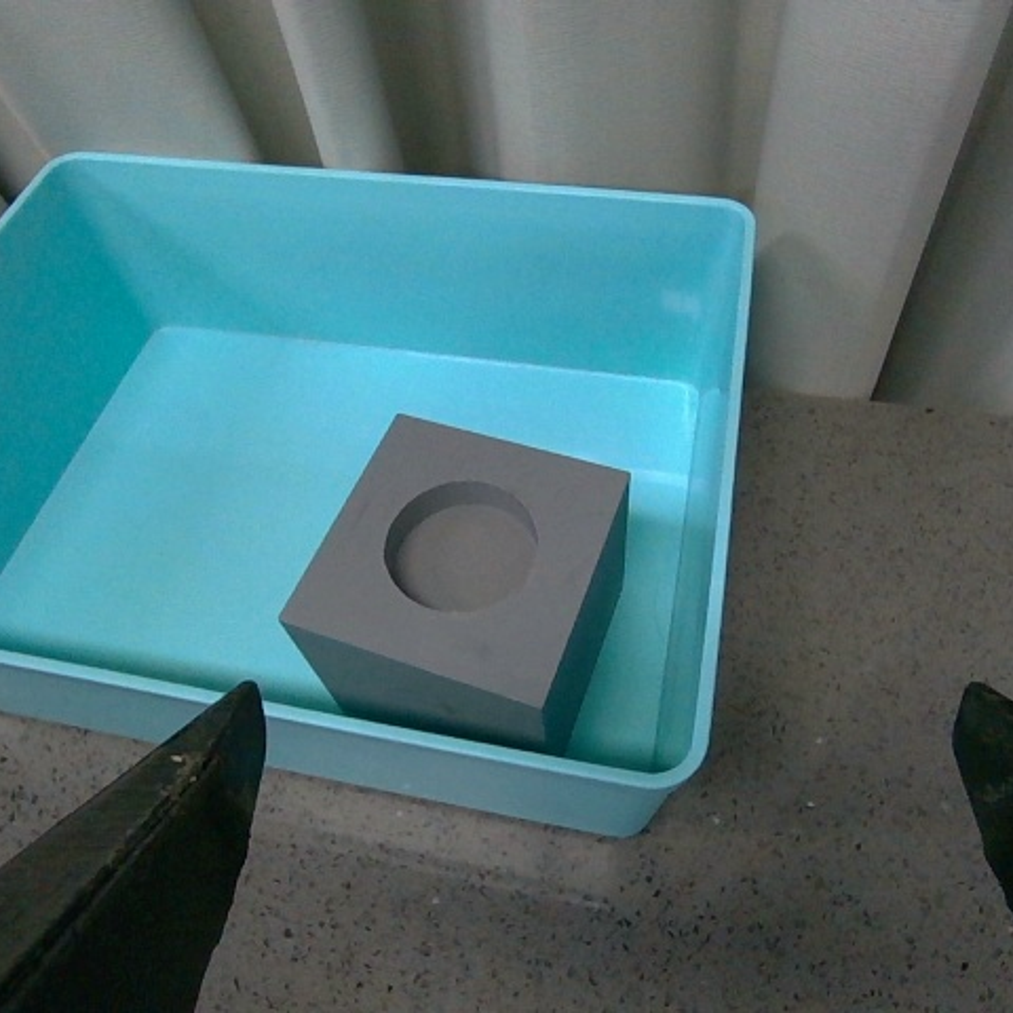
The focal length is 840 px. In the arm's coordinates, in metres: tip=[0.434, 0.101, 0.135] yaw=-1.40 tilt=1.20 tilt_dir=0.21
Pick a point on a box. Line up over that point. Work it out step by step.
Box: pixel (127, 421)
Spot straight below the gripper: (608, 1007)
Gap right in the image ≈ -0.231 m
Gap up in the image ≈ 0.258 m
Image right, in the arm's axes = (cos(yaw), sin(yaw)) = (cos(-1.40), sin(-1.40)) = (0.170, -0.985)
Image up, in the arm's axes = (-sin(yaw), cos(yaw)) = (0.985, 0.170)
Move = gap right × image right + gap up × image up = -0.231 × (0.170, -0.985) + 0.258 × (0.985, 0.170) = (0.215, 0.271) m
New position = tip + move = (0.434, 0.101) + (0.215, 0.271) = (0.649, 0.372) m
Length of the move = √(0.215² + 0.271²) = 0.346 m
Lined up to begin with (within 0.02 m)? 0.346 ≥ 0.02, so no
